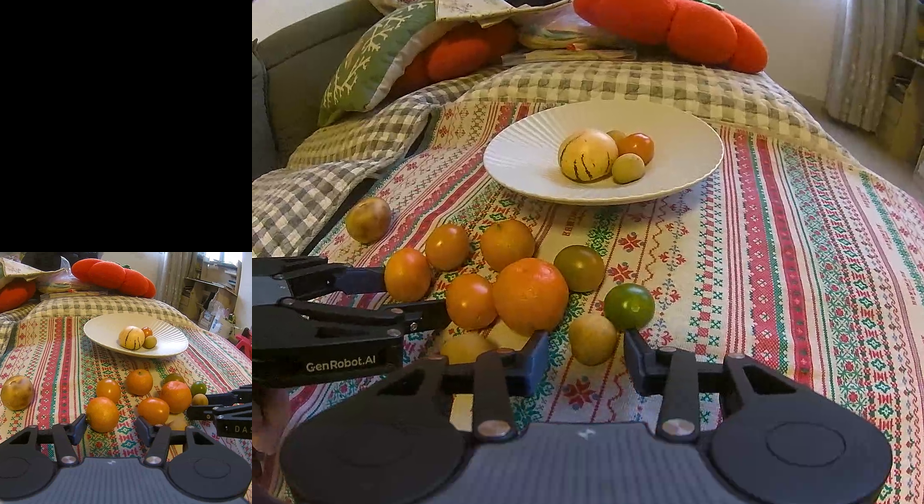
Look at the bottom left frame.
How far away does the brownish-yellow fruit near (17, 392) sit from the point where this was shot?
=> About 139 mm.
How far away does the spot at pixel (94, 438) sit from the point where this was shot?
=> About 144 mm.
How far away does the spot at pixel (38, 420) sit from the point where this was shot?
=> About 149 mm.
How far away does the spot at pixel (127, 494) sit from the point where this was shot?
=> About 39 mm.
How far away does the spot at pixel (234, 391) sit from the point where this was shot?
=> About 162 mm.
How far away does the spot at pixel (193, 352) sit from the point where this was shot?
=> About 344 mm.
